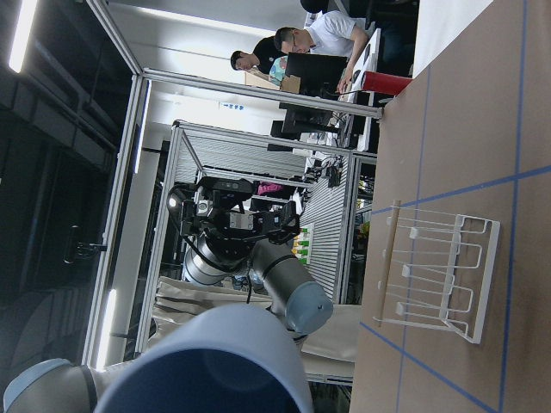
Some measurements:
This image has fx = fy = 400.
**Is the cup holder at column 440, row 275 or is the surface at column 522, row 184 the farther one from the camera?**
The cup holder at column 440, row 275 is the more distant one.

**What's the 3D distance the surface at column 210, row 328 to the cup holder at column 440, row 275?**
Around 854 mm, point to point.

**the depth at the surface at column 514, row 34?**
I'd estimate 734 mm.

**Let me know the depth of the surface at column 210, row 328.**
About 145 mm.

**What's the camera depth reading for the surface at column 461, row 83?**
Approximately 914 mm.

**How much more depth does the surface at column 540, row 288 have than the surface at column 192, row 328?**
440 mm more distance.

